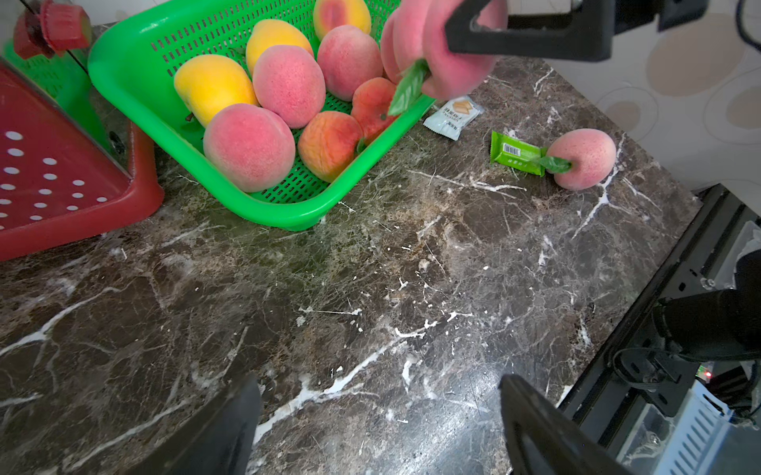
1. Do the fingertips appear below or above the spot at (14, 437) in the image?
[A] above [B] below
[A] above
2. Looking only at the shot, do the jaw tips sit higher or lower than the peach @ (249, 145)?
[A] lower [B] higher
[A] lower
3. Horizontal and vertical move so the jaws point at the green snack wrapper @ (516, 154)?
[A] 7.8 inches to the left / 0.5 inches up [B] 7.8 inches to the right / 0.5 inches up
[B] 7.8 inches to the right / 0.5 inches up
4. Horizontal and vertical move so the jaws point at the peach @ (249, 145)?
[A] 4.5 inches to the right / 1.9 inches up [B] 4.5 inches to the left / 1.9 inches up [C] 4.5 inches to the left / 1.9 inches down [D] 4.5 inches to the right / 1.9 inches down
[B] 4.5 inches to the left / 1.9 inches up
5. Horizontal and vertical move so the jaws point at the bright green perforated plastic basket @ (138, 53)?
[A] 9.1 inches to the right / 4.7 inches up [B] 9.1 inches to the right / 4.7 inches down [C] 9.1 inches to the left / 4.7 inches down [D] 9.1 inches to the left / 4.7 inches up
[D] 9.1 inches to the left / 4.7 inches up
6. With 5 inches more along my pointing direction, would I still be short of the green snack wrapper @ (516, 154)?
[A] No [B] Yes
[B] Yes
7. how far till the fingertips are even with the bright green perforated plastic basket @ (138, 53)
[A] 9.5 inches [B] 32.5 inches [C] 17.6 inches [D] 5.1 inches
[A] 9.5 inches
